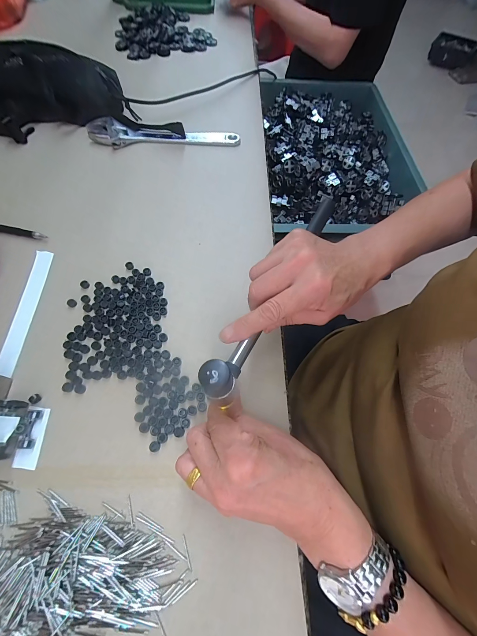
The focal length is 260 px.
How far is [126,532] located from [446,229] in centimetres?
42.0

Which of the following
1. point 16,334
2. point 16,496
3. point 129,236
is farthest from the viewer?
point 129,236

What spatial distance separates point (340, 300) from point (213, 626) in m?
0.262

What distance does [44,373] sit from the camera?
0.264 meters

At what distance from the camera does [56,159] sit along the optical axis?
414mm

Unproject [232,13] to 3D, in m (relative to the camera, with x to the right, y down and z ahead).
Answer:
(-0.014, -0.769, 0.661)

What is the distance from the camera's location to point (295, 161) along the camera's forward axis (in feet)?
1.654

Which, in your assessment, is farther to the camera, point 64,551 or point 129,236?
point 129,236

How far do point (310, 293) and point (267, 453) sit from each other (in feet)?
0.395

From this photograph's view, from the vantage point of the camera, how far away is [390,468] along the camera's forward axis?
0.203 metres

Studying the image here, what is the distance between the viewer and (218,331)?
0.966 ft

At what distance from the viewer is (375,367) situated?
0.797 ft

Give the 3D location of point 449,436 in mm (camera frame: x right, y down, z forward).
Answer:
(133, 75, 165)

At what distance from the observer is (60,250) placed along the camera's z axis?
333 millimetres

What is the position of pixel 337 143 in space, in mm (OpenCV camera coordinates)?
(209, -369, 553)

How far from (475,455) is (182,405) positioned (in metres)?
0.218

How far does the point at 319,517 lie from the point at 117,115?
586mm

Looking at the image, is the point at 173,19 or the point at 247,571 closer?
the point at 247,571

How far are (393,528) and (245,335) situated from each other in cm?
18.0

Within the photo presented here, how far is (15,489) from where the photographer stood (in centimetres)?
22.3

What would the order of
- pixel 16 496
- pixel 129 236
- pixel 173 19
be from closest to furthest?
pixel 16 496 → pixel 129 236 → pixel 173 19

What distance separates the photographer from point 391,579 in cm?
17.4

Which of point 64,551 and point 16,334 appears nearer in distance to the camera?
point 64,551
